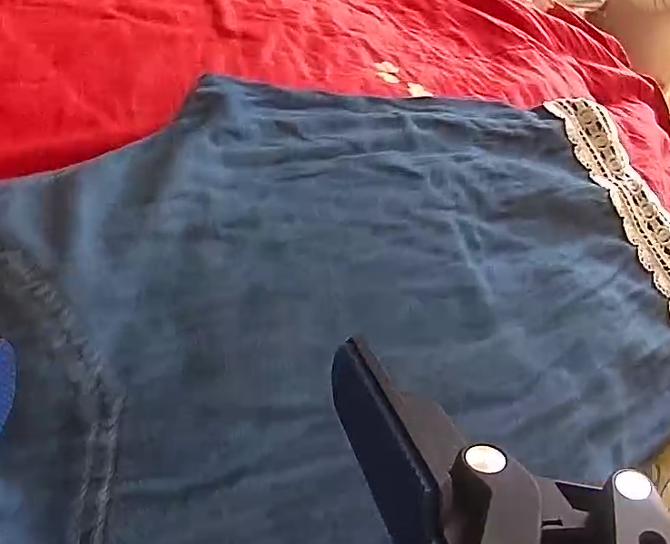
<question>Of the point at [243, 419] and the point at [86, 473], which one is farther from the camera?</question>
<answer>The point at [243, 419] is further.</answer>
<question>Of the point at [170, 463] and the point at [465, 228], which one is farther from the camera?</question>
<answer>The point at [465, 228] is further.</answer>
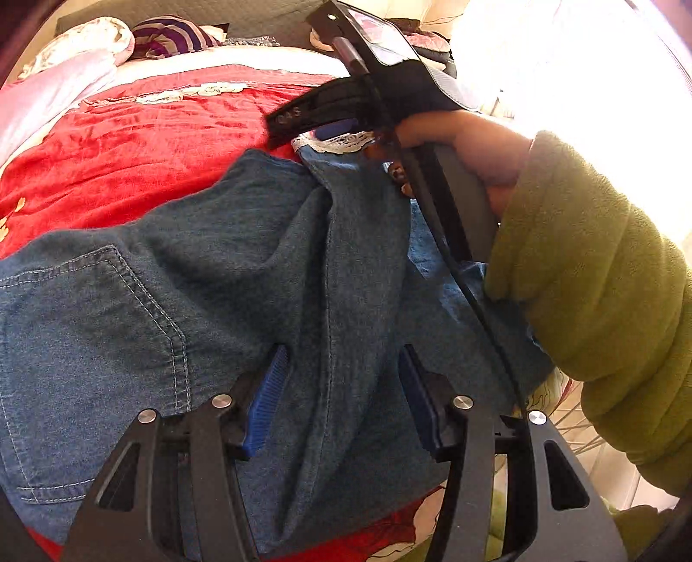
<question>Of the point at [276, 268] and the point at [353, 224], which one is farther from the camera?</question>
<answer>The point at [353, 224] is further.</answer>
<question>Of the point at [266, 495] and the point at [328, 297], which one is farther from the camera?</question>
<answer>The point at [328, 297] is further.</answer>
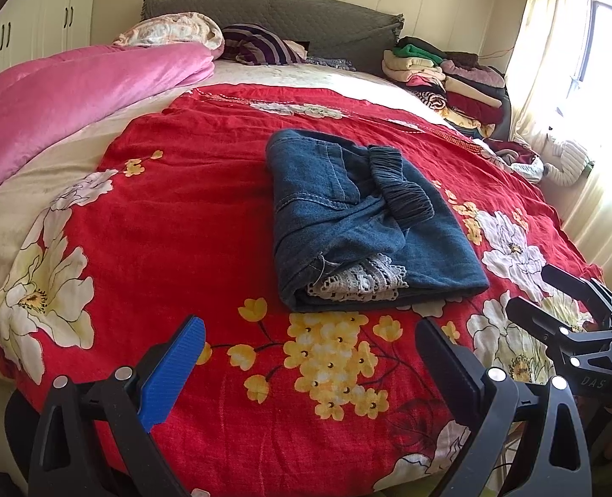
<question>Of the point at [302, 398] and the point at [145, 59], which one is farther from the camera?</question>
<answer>The point at [145, 59] is further.</answer>
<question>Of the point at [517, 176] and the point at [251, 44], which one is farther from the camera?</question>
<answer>The point at [251, 44] is further.</answer>
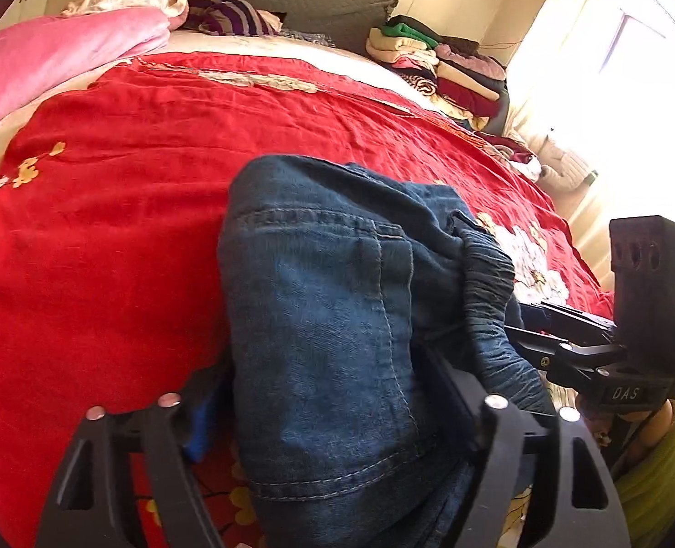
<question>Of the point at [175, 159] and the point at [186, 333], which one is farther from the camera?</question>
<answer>The point at [175, 159] is further.</answer>
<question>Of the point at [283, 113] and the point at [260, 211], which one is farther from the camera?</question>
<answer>The point at [283, 113] is further.</answer>
